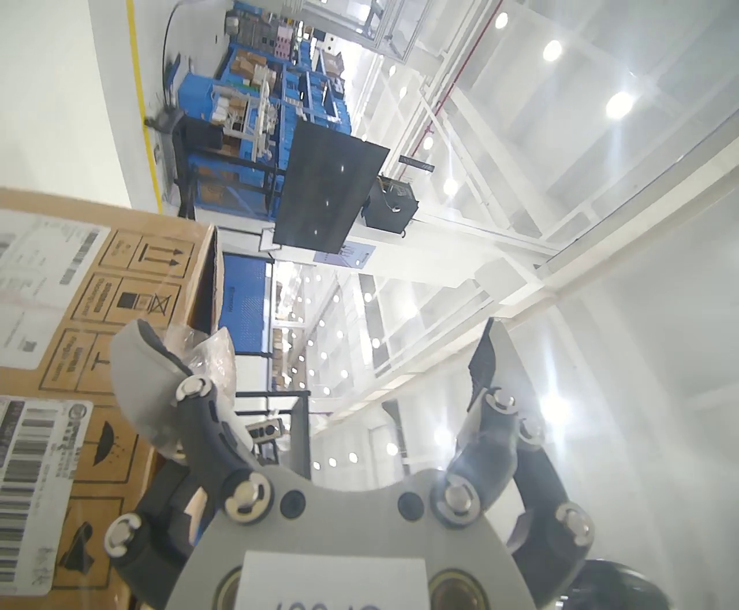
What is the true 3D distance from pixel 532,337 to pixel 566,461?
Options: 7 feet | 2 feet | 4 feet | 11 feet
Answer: 11 feet
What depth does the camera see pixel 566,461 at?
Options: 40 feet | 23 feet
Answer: 23 feet
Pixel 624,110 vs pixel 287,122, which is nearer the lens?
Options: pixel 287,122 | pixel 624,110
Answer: pixel 287,122
